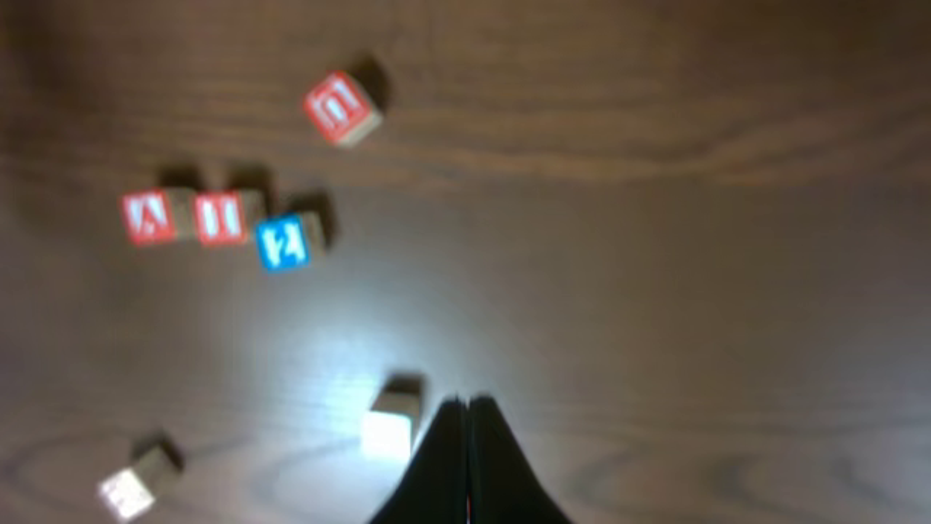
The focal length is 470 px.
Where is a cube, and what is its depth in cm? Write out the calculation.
Location: (341, 108)
Opposite edges: (320, 83), (363, 137)
Size in the image = sqrt((363 - 320)^2 + (137 - 83)^2) = 69 px
True size ≈ 3.9 cm
Depth = focal length * true size / size in the image = 470 * 3.9 / 69 = 26.6 cm
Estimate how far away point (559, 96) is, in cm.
29.0
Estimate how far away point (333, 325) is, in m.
0.33
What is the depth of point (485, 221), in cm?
30.6
